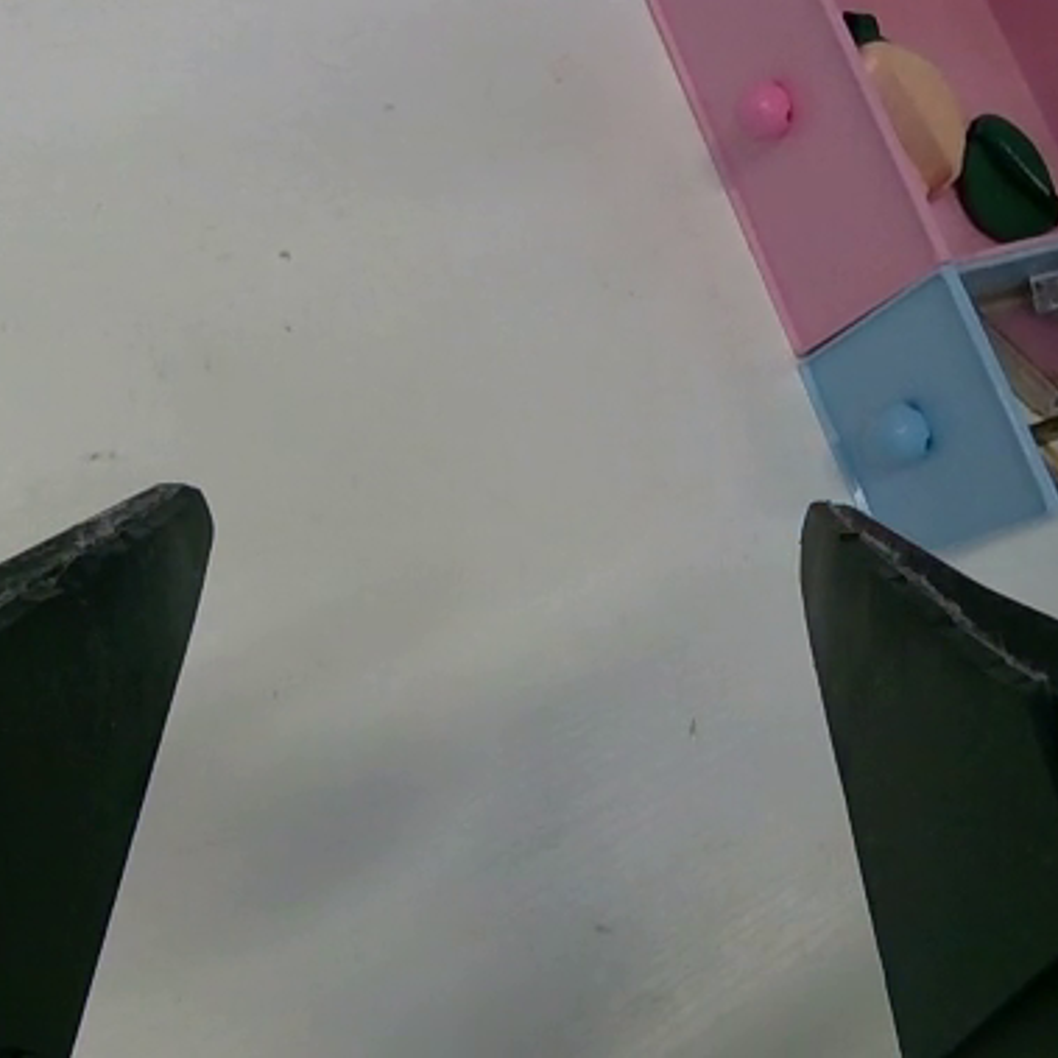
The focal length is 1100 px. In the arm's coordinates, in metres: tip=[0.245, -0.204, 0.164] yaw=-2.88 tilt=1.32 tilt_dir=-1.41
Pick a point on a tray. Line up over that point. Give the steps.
Tray: at (724, 54)
Going straight down, the gripper lands at: (305, 687)
Offset right in the image ≈ 0.114 m
Offset up in the image ≈ 0.212 m
Image right, in the arm's axes = (cos(yaw), sin(yaw)) = (cos(-2.88), sin(-2.88)) = (-0.966, -0.259)
Image up, in the arm's axes = (-sin(yaw), cos(yaw)) = (0.259, -0.966)
Move = offset right × image right + offset up × image up = 0.114 × (-0.966, -0.259) + 0.212 × (0.259, -0.966) = (-0.055, -0.234) m
Goal = tip + move = (0.245, -0.204) + (-0.055, -0.234) = (0.190, -0.438) m
Length of the move = √((-0.055)² + (-0.234)²) = 0.240 m
Lined up before the move (within 0.02 m)? 0.240 ≥ 0.02, so no
